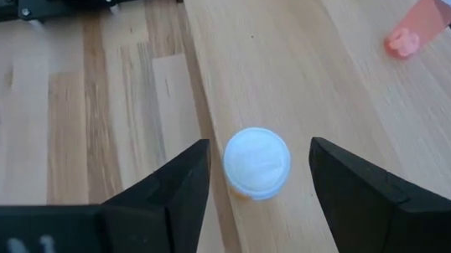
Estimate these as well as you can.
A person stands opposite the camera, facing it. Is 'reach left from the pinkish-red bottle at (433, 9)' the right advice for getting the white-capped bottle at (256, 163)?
no

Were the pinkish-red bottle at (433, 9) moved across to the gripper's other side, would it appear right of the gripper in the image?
no

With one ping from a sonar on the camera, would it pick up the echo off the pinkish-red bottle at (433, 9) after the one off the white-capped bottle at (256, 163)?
yes

